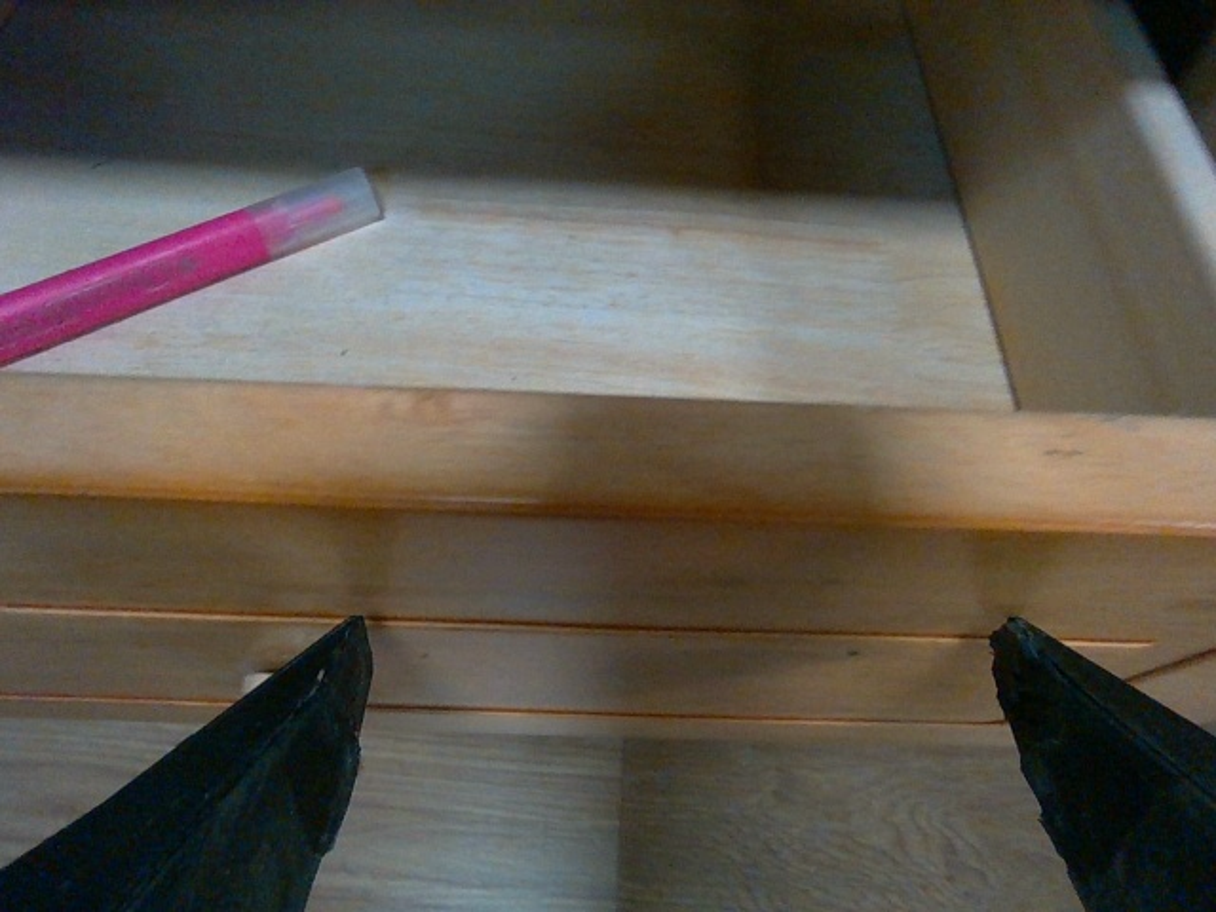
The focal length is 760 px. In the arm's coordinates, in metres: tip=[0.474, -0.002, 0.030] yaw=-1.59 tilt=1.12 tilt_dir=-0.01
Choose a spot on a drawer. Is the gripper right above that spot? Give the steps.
Drawer: at (762, 352)
Where the gripper would land: (668, 634)
Error right in the picture ≈ 0.034 m
Error up in the picture ≈ 0.107 m
Picture right, in the arm's axes = (cos(yaw), sin(yaw)) = (cos(-1.59), sin(-1.59)) = (-0.019, -1.000)
Picture up, in the arm's axes = (-sin(yaw), cos(yaw)) = (1.000, -0.019)
Move = error right × picture right + error up × picture up = 0.034 × (-0.019, -1.000) + 0.107 × (1.000, -0.019) = (0.106, -0.036) m
Goal = tip + move = (0.474, -0.002) + (0.106, -0.036) = (0.580, -0.038) m
Length of the move = √(0.106² + (-0.036)²) = 0.112 m
Lined up (within 0.02 m)? 0.112 ≥ 0.02, so no
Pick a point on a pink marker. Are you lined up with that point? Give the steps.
Pink marker: at (73, 303)
Where the gripper would land: (668, 634)
Error right in the picture ≈ -0.149 m
Error up in the picture ≈ 0.104 m
Picture right, in the arm's axes = (cos(yaw), sin(yaw)) = (cos(-1.59), sin(-1.59)) = (-0.019, -1.000)
Picture up, in the arm's axes = (-sin(yaw), cos(yaw)) = (1.000, -0.019)
Move = error right × picture right + error up × picture up = -0.149 × (-0.019, -1.000) + 0.104 × (1.000, -0.019) = (0.107, 0.147) m
Goal = tip + move = (0.474, -0.002) + (0.107, 0.147) = (0.581, 0.145) m
Length of the move = √(0.107² + 0.147²) = 0.182 m
Lined up (within 0.02 m)? 0.182 ≥ 0.02, so no
